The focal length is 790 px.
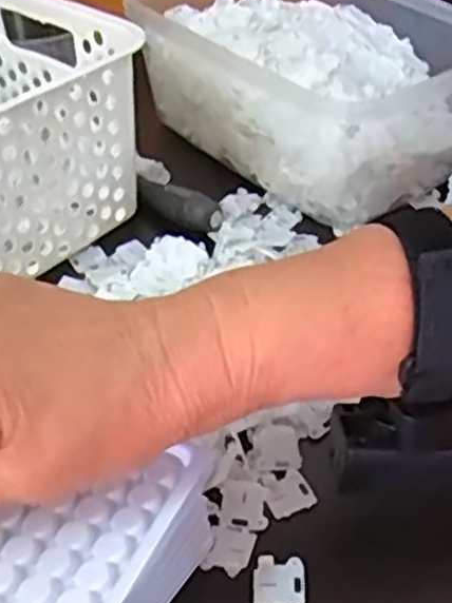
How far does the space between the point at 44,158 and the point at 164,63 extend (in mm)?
162

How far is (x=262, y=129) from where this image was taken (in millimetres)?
496

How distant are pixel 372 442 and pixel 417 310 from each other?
6.1 cm

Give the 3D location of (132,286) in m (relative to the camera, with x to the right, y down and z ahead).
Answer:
(-0.052, -0.008, 0.446)

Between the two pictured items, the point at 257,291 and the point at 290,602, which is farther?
the point at 290,602

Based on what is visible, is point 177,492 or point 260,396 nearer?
point 260,396

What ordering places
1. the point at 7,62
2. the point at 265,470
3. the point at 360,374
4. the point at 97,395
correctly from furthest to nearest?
the point at 7,62 > the point at 265,470 > the point at 360,374 > the point at 97,395

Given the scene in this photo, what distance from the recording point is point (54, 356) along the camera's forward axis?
0.242 meters

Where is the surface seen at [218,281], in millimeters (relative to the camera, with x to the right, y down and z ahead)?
(-3, -7, 275)

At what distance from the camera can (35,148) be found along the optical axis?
41.7 centimetres

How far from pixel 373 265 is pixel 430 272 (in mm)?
20

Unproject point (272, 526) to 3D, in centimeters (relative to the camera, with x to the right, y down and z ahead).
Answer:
(2.0, 9.7, 33.2)

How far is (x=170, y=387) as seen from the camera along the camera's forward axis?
25.1 centimetres

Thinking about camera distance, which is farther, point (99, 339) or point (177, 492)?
point (177, 492)

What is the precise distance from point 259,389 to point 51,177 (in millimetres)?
227

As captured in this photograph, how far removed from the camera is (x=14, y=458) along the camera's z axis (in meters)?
0.241

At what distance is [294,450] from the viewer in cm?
35.9

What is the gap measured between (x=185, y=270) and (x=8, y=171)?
0.346 ft

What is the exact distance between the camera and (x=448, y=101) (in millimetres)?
529

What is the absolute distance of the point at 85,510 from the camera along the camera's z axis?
0.943 ft

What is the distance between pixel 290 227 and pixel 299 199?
1.9 cm

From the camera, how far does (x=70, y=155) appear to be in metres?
0.444

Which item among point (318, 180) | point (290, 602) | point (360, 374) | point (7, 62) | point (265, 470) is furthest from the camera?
point (7, 62)
